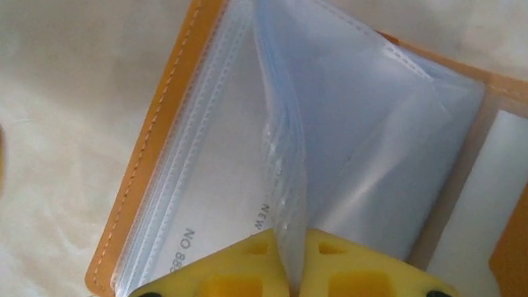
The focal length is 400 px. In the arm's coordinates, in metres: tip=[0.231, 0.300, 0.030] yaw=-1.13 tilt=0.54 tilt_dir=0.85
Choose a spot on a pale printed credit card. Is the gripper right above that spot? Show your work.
Pale printed credit card: at (215, 206)
Where the gripper would land: (305, 226)
Error right in the image ≈ -0.027 m
Error up in the image ≈ 0.005 m
Image right, in the arm's axes = (cos(yaw), sin(yaw)) = (cos(-1.13), sin(-1.13)) = (0.427, -0.904)
Image up, in the arm's axes = (-sin(yaw), cos(yaw)) = (0.904, 0.427)
Move = error right × image right + error up × image up = -0.027 × (0.427, -0.904) + 0.005 × (0.904, 0.427) = (-0.007, 0.027) m
Target = tip + move = (0.231, 0.300) + (-0.007, 0.027) = (0.224, 0.327) m
Distance to move = √((-0.007)² + 0.027²) = 0.028 m
Lined up (within 0.02 m)? 0.028 ≥ 0.02, so no
